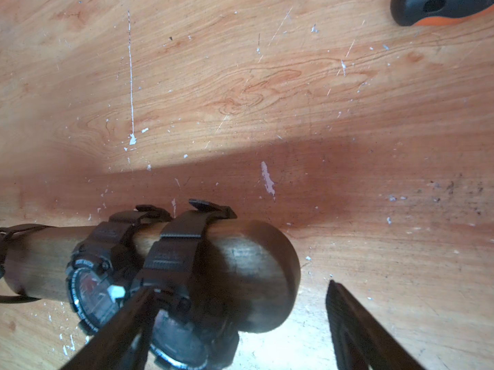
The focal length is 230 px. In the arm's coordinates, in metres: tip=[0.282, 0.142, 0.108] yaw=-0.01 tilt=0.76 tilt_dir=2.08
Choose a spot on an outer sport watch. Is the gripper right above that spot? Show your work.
Outer sport watch: pixel (184, 339)
Spot straight below the gripper: (253, 289)
Gap right in the image: about -0.027 m
Gap up in the image: about -0.018 m
Image right, in the arm's axes = (cos(yaw), sin(yaw)) = (cos(-0.01), sin(-0.01)) = (1.000, -0.010)
Image up, in the arm's axes = (-sin(yaw), cos(yaw)) = (0.010, 1.000)
Move = gap right * image right + gap up * image up = -0.027 * (1.000, -0.010) + (-0.018) * (0.010, 1.000) = (-0.027, -0.018) m
Target = tip + move = (0.282, 0.142) + (-0.027, -0.018) = (0.255, 0.124) m
Length of the move = sqrt((-0.027)^2 + (-0.018)^2) = 0.032 m
Lined up (within 0.02 m)? 0.032 >= 0.02, so no
